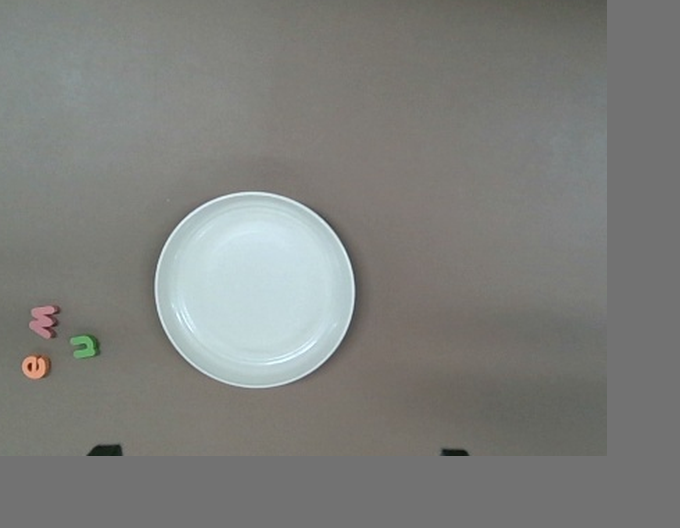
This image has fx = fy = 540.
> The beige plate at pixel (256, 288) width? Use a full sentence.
The real width of the beige plate at pixel (256, 288) is roughly 20.0 centimetres.
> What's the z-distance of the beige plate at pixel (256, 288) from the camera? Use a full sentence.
Along the camera's viewing axis, the beige plate at pixel (256, 288) is 55.3 centimetres out.
